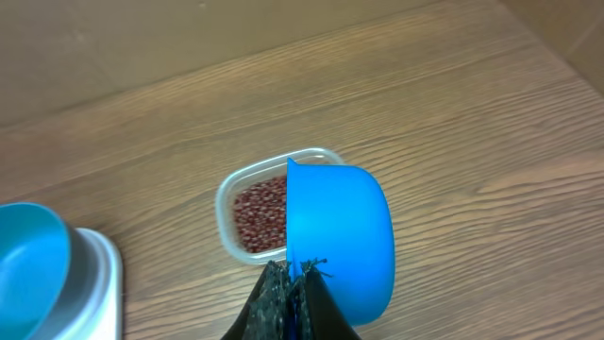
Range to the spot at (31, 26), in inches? 17.0 inches
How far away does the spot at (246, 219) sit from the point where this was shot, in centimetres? 36.9 centimetres
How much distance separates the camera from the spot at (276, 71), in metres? 0.544 metres
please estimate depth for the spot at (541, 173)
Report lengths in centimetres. 40.6 centimetres
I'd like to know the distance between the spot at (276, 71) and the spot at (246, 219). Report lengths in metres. 0.293 metres
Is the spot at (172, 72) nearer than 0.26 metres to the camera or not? No
